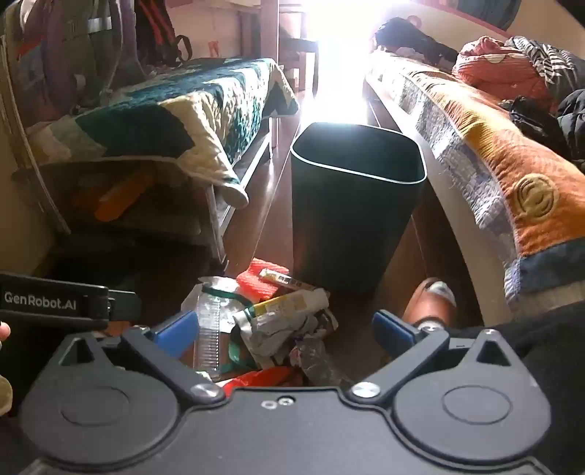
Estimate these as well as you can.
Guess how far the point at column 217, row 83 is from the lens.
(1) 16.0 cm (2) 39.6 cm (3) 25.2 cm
(2)
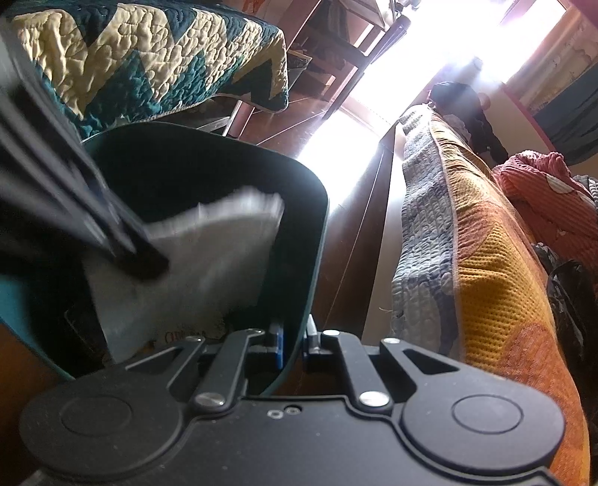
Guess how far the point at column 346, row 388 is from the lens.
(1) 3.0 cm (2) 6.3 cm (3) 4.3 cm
(2)
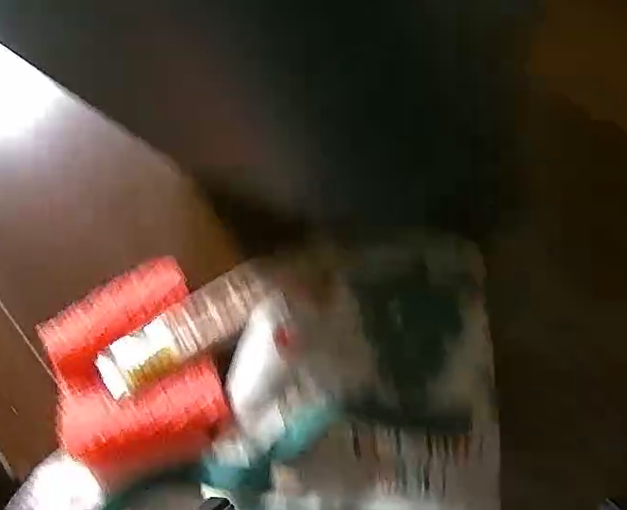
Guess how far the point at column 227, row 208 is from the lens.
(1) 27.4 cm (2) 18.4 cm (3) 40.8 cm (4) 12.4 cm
(3)
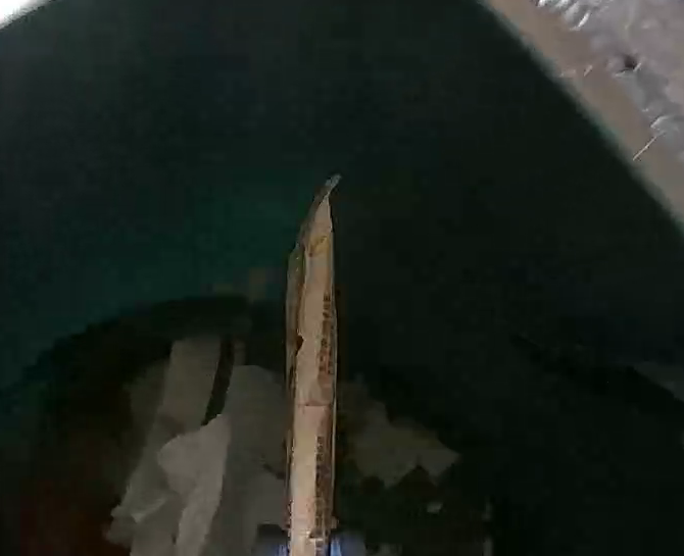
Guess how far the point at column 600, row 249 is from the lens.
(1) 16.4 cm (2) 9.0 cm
(1)
